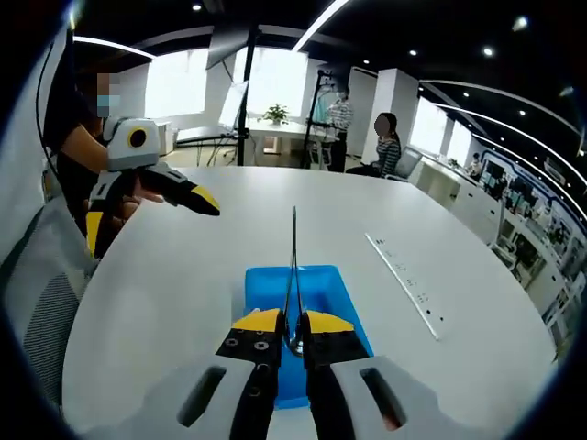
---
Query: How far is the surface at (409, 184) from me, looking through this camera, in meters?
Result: The depth is 0.91 meters.
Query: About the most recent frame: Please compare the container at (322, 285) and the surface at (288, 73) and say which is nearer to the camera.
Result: The container at (322, 285), I think.
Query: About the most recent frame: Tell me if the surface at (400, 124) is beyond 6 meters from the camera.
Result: no
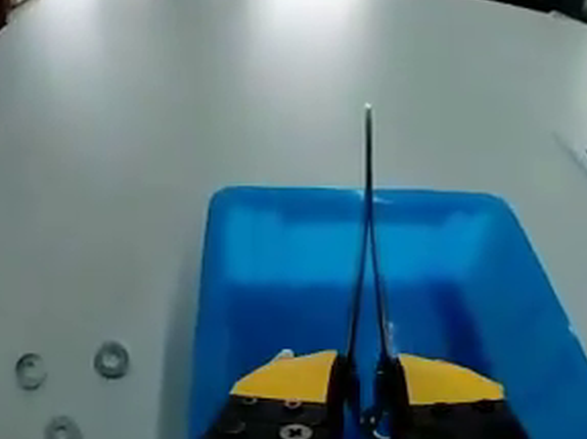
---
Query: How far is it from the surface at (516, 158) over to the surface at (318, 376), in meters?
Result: Somewhere around 0.26 meters.
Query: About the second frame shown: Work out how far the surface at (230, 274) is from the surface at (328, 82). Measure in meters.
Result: Just about 0.21 meters.
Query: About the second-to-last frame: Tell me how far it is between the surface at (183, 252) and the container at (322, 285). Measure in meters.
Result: Straight line: 0.24 meters.
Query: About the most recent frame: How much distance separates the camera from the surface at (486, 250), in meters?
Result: Close to 0.17 meters.
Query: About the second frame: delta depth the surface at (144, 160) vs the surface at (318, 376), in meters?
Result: Roughly 0.15 meters farther from the camera.
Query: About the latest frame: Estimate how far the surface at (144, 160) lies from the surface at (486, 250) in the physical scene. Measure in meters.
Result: Around 0.20 meters, point to point.
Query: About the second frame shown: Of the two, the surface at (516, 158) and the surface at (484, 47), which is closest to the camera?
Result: Going with the surface at (516, 158).
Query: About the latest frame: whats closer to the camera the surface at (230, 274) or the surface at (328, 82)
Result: Going with the surface at (230, 274).
